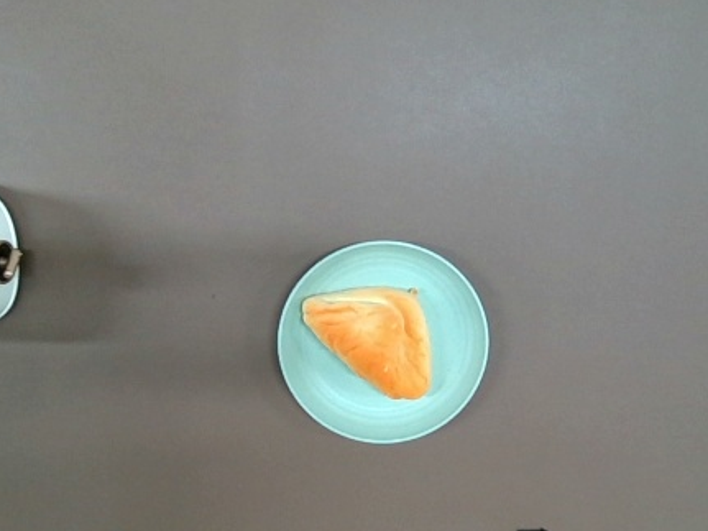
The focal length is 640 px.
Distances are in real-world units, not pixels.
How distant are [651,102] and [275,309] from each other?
1.306ft

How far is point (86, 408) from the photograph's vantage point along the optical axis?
0.634m

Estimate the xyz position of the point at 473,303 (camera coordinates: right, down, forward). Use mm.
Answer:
(113, 36, 593)

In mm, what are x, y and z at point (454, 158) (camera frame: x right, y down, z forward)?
(92, -98, 588)

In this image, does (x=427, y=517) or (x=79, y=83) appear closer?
(x=79, y=83)

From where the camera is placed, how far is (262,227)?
1.973 feet

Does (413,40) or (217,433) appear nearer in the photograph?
(413,40)

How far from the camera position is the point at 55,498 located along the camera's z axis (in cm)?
65.0

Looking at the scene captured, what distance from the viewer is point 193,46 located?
1.898 feet

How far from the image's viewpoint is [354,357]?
58.0cm

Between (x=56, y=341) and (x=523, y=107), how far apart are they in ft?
1.632

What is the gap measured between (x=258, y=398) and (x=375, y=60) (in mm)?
340

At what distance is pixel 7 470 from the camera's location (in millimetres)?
647

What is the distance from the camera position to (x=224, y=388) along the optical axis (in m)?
0.627

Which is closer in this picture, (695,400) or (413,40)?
(413,40)

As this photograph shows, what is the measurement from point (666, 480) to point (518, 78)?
435mm

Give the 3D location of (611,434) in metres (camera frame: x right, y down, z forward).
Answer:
(0.264, 0.173, 0.627)

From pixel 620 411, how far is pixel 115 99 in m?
0.569

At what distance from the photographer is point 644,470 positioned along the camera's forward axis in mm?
632

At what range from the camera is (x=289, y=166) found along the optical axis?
1.944 ft

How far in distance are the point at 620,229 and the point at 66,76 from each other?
527 mm
